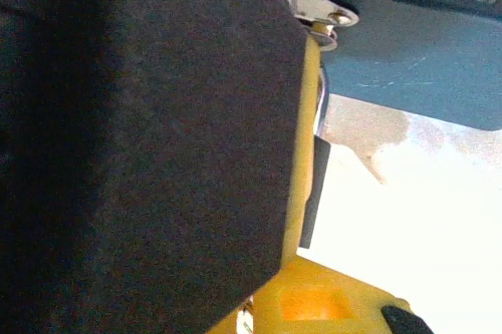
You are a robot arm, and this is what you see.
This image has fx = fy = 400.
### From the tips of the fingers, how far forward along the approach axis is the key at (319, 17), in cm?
2.0 cm.

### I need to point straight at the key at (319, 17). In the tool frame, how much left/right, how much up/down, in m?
Right: 0.017 m; up: 0.054 m.

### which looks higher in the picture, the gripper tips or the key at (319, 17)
The key at (319, 17).

